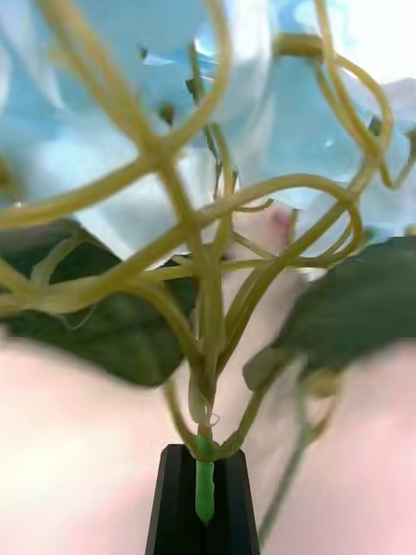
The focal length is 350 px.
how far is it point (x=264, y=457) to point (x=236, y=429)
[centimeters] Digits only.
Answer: 2.2
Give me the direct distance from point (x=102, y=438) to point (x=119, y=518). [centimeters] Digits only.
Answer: 3.9
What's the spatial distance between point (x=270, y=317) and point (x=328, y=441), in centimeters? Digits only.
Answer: 8.1
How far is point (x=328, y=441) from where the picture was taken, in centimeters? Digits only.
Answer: 19.4
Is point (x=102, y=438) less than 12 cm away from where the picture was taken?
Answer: Nope.
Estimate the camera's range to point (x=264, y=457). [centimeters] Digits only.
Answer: 18.3
